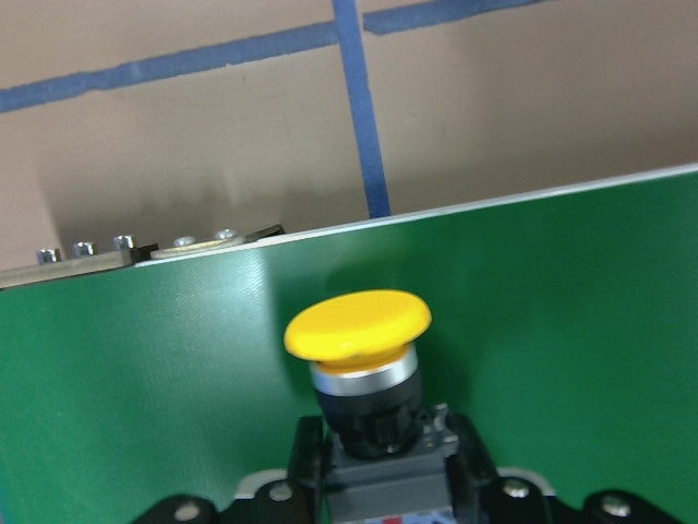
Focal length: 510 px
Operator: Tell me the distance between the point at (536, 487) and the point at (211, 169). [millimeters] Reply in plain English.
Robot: distance from the point at (536, 487) to the point at (211, 169) is roughly 187 mm
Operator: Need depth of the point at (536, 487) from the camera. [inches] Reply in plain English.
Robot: In camera coordinates, the point at (536, 487) has a depth of 4.5 in.
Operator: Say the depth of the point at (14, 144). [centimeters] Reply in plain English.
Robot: Seen from the camera, the point at (14, 144) lies at a depth of 23.7 cm.
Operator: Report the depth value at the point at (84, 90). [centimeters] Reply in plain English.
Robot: The distance between the lens and the point at (84, 90) is 23.2 cm.
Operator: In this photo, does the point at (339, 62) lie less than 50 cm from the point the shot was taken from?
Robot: Yes.
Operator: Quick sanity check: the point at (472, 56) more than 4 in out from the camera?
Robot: Yes.
